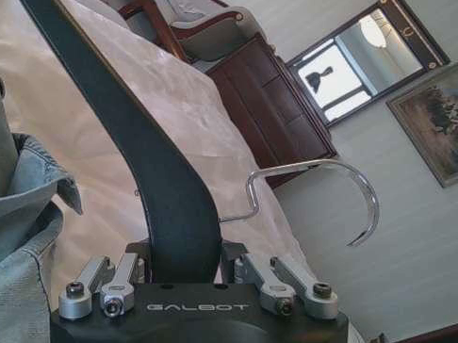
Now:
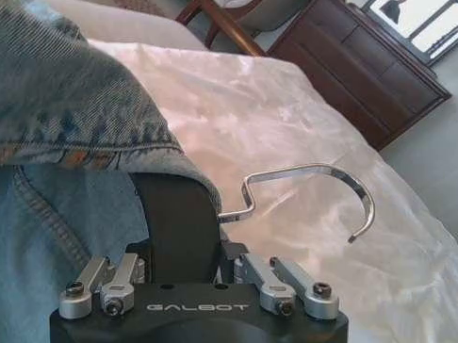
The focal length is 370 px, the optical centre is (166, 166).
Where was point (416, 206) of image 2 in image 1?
[279, 221]
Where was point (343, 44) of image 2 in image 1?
[264, 88]
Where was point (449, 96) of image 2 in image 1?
[335, 154]
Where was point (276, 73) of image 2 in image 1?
[190, 77]
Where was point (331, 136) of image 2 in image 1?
[222, 140]
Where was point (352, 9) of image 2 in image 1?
[278, 62]
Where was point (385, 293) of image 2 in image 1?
hidden
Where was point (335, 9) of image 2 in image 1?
[263, 56]
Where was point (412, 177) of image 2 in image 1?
[296, 220]
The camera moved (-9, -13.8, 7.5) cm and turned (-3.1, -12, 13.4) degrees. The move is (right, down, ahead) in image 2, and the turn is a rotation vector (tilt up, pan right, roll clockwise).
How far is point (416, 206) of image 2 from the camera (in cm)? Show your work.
Match in image 1: (279, 221)
Lens distortion: small
Corrected for the turn = (279, 221) rotated by (3.1, 12, -13.4) degrees = (378, 165)
Parallax in y = 165 - 206 = -41 px
Pixels from centre = 165 - 166 = -1 px
Depth = (focal length * move down - pixels from centre * move ahead) / parallax = (370 * (-13.8) - (-1) * 7.5) / (-41) = (-5106 - (-7.5)) / (-41) = -5098.5 / (-41) = 124.4 cm
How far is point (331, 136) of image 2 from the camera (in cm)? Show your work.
Match in image 1: (222, 140)
Lens distortion: small
Corrected for the turn = (222, 140) rotated by (3.1, 12, -13.4) degrees = (294, 95)
Parallax in y = 95 - 136 = -41 px
Pixels from centre = 95 - 166 = -71 px
Depth = (focal length * move down - pixels from centre * move ahead) / parallax = (370 * (-13.8) - (-71) * 7.5) / (-41) = (-5106 - (-532.5)) / (-41) = -4573.5 / (-41) = 111.5 cm
